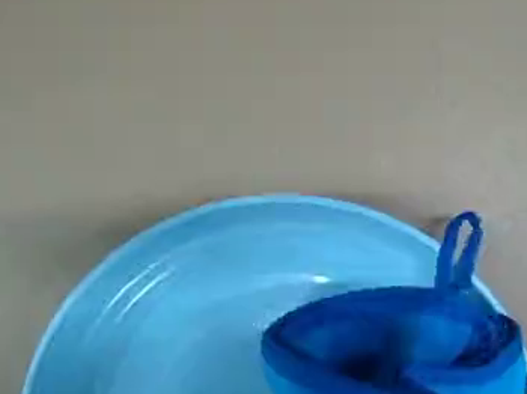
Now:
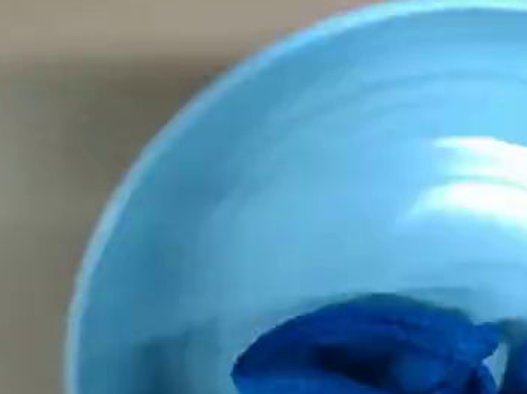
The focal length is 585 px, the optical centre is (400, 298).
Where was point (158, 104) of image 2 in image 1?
[84, 260]
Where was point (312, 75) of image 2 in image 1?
[173, 240]
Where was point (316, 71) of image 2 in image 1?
[176, 238]
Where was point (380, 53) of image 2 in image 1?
[215, 225]
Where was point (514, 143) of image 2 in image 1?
[314, 271]
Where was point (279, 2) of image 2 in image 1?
[159, 193]
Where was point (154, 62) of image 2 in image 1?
[81, 234]
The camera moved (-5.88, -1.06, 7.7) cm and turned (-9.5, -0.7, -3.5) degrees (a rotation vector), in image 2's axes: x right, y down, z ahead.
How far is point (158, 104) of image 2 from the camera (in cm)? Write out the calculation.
In image 1: (84, 260)
Lens distortion: small
With the camera's turn undone = (84, 260) rotated by (9.5, 0.7, 3.5) degrees = (91, 142)
Parallax in x = 91 - 158 = -67 px
Pixels from centre = 91 - 400 = -309 px
Depth = (focal length · move right - pixels from centre · move ahead) / parallax = (585 · (-5.88) - (-309) · 7.7) / (-67) = (-3439.8 - (-2379.3)) / (-67) = -1060.5 / (-67) = 15.8 cm
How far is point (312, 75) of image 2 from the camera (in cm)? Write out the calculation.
In image 1: (173, 240)
Lens distortion: small
With the camera's turn undone = (173, 240) rotated by (9.5, 0.7, 3.5) degrees = (181, 126)
Parallax in x = 181 - 312 = -131 px
Pixels from centre = 181 - 400 = -219 px
Depth = (focal length · move right - pixels from centre · move ahead) / parallax = (585 · (-5.88) - (-219) · 7.7) / (-131) = (-3439.8 - (-1686.3)) / (-131) = -1753.5 / (-131) = 13.4 cm
